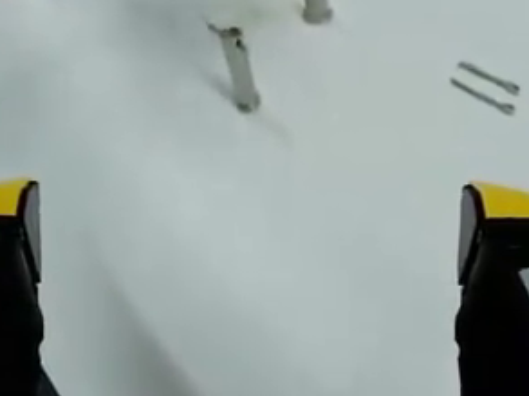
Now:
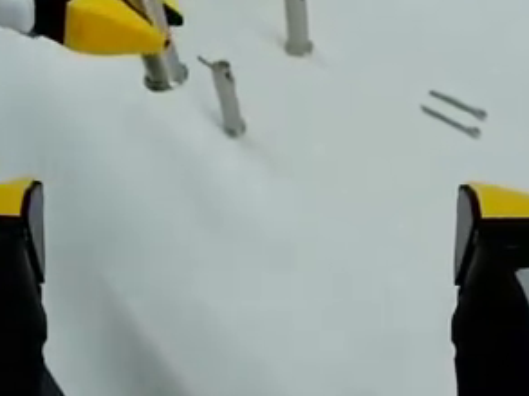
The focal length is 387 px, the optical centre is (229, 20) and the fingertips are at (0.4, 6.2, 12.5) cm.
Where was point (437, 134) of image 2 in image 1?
[466, 110]
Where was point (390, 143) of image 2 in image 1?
[417, 119]
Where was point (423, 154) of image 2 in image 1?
[448, 131]
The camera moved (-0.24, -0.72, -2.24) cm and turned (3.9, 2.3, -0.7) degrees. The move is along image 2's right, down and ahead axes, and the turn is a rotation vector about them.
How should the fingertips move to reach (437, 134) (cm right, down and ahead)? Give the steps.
Match in image 1: (466, 110)
Lens distortion: too large to triangulate
Estimated depth ≈ 24.1 cm
Right of the camera ≈ 14.9 cm
Down from the camera ≈ 8.2 cm
From the fingertips = (right, down, depth) − fingertips = (14.9, 8.2, 24.1) − (0.4, 6.2, 12.5) = (14.5, 2.0, 11.6) cm
Between the fingers? no
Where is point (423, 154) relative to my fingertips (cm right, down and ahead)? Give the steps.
Match in image 1: (448, 131)
Lens distortion: too large to triangulate
Estimated depth ≈ 23.0 cm
Right of the camera ≈ 13.2 cm
Down from the camera ≈ 9.2 cm
From the fingertips = (right, down, depth) − fingertips = (13.2, 9.2, 23.0) − (0.4, 6.2, 12.5) = (12.8, 3.0, 10.5) cm
Between the fingers? no
